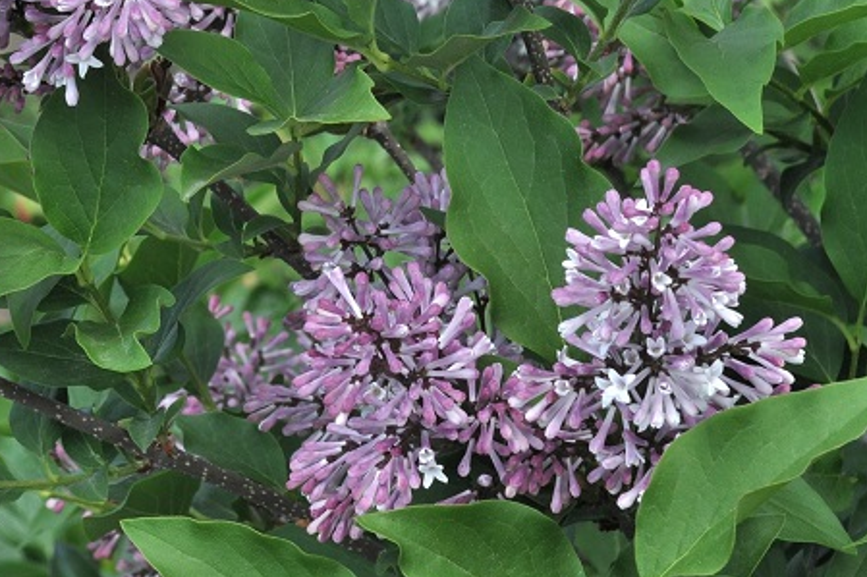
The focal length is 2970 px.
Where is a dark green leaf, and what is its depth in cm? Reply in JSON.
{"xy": [512, 195], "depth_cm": 68.9}
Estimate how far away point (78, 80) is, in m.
0.691
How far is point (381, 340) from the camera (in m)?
0.668
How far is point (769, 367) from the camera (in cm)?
65.7
